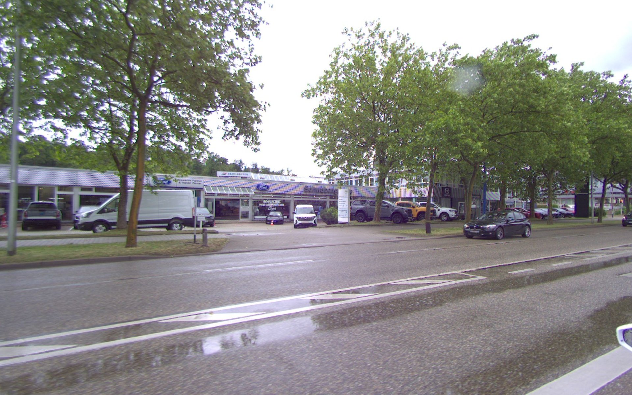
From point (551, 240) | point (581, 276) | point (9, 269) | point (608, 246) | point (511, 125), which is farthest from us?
point (511, 125)

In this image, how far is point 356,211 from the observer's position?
28.3 m

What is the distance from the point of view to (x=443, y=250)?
10.7m

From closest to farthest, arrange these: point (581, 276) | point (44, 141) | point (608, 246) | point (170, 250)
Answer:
1. point (581, 276)
2. point (170, 250)
3. point (608, 246)
4. point (44, 141)

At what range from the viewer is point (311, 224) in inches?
905

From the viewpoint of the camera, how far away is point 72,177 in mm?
26361

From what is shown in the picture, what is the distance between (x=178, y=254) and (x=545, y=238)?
15320 millimetres

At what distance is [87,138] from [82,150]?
10.8 ft

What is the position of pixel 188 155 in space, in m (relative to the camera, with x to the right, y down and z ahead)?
(-6.69, -2.21, 16.64)

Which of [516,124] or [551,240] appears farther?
[516,124]

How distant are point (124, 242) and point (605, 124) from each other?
102ft

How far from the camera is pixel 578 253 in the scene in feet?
33.0

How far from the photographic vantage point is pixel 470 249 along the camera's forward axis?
36.5 ft

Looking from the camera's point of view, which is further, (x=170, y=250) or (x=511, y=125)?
(x=511, y=125)

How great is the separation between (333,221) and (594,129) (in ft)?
69.9

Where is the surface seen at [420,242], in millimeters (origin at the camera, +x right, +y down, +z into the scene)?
(4255, 1699, 13528)

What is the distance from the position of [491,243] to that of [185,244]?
1170 centimetres

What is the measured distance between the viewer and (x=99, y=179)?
89.7 feet

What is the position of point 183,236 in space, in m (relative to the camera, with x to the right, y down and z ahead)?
(-5.78, 1.50, 13.92)

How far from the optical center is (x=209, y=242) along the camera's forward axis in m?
12.0

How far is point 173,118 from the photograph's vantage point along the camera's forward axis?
582 inches

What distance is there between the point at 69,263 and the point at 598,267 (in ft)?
44.1

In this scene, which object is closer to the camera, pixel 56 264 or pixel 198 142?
pixel 56 264
